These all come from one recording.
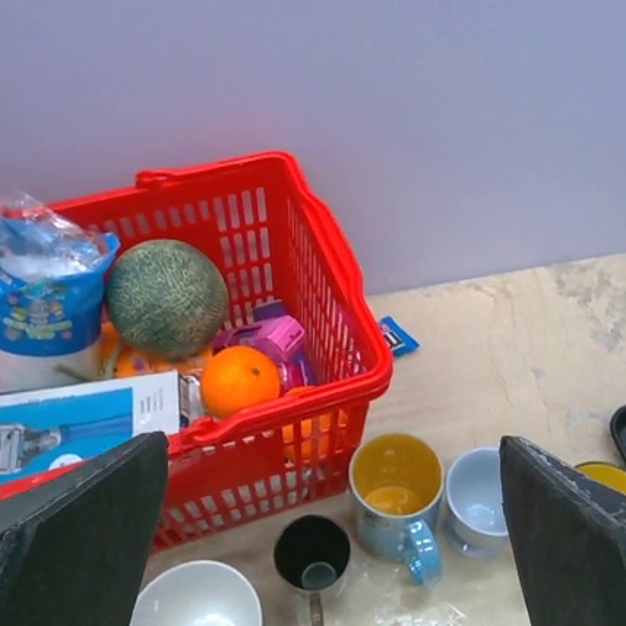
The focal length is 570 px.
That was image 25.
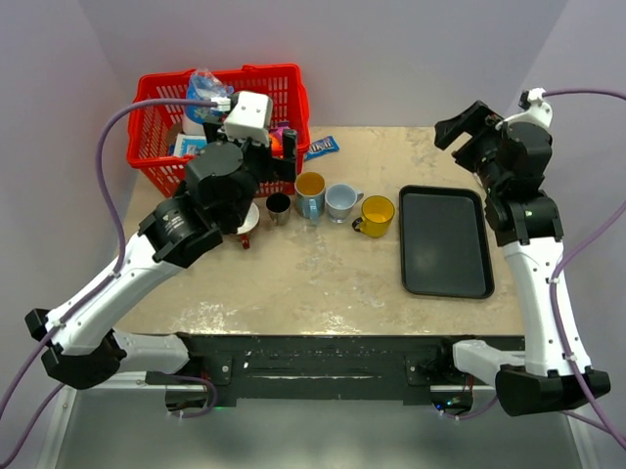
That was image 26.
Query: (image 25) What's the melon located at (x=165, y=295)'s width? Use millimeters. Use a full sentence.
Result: The width of the melon located at (x=165, y=295) is 112mm.
